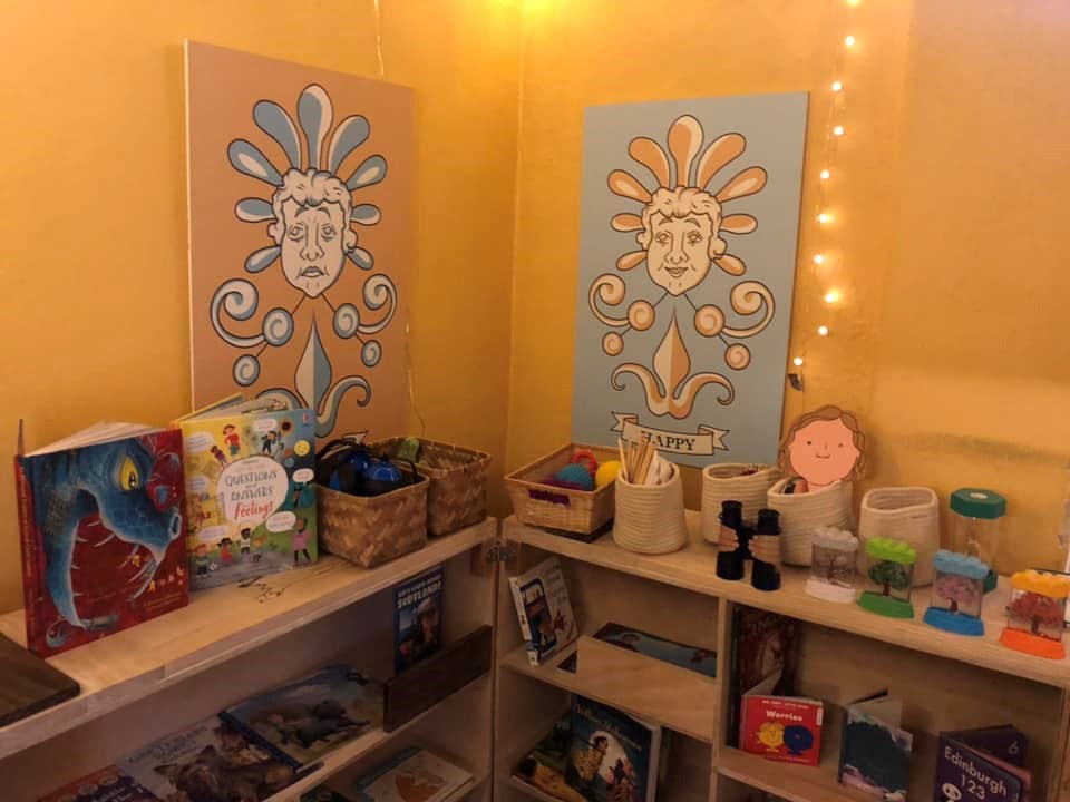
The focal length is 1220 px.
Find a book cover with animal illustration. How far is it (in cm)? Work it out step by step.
Location: (101, 532)
Endpoints: (68, 648), (128, 426)
Size in the image = √((128 - 68)² + (648 - 426)²) = 230 px
True size ≈ 27.5 cm
Distance from the camera = focal length · true size / size in the image = 1220 · 27.5 / 230 = 145.9 cm
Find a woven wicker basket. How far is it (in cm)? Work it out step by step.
Location: (448, 482)
Endpoints: (404, 438), (479, 520)
Size in the image = √((479 - 404)² + (520 - 438)²) = 111 px
True size ≈ 16.8 cm
Distance from the camera = focal length · true size / size in the image = 1220 · 16.8 / 111 = 184.6 cm
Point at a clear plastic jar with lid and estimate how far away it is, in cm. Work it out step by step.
Location: (978, 526)
Endpoints: (972, 488), (986, 592)
Size in the image = √((986 - 972)² + (592 - 488)²) = 105 px
True size ≈ 14.8 cm
Distance from the camera = focal length · true size / size in the image = 1220 · 14.8 / 105 = 172.0 cm
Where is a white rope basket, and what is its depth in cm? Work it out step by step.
Location: (904, 524)
Endpoints: (873, 489), (935, 575)
Size in the image = √((935 - 873)² + (575 - 489)²) = 106 px
True size ≈ 14.7 cm
Distance from the camera = focal length · true size / size in the image = 1220 · 14.7 / 106 = 169.2 cm
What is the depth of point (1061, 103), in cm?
164.1
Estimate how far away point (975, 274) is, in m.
1.723
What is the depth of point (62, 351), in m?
1.526
